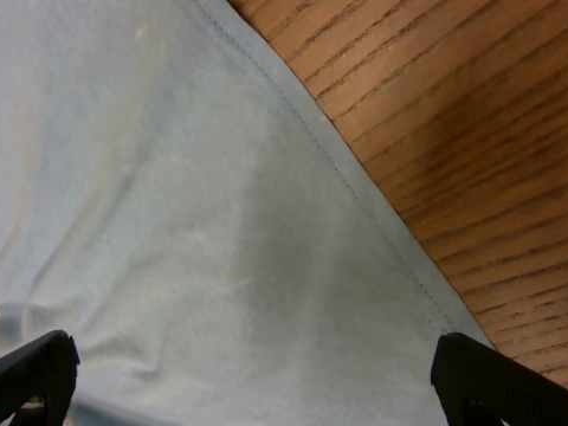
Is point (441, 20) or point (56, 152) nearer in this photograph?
point (441, 20)

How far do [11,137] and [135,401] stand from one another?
173 mm

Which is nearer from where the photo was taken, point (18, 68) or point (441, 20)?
point (441, 20)

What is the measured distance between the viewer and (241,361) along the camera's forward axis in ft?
0.658

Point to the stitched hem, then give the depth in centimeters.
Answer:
(353,191), 16.1 centimeters

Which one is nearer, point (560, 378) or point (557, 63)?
point (557, 63)

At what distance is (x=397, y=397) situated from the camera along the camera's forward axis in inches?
7.16

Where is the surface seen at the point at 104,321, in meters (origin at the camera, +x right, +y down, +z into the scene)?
(-0.106, 0.064, 0.220)

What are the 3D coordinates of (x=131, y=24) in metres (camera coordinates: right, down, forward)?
(-0.068, -0.084, 0.165)

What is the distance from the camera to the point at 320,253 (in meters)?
0.172

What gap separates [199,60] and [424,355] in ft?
0.527

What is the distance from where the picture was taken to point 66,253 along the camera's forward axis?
21.4 centimetres

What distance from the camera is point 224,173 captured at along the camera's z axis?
0.173 m

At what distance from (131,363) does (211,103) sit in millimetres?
161

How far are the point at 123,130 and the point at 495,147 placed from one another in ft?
0.522

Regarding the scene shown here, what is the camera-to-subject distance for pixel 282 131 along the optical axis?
0.161 meters

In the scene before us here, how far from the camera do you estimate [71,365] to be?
3.58 inches

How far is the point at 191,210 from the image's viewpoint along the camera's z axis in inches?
7.22
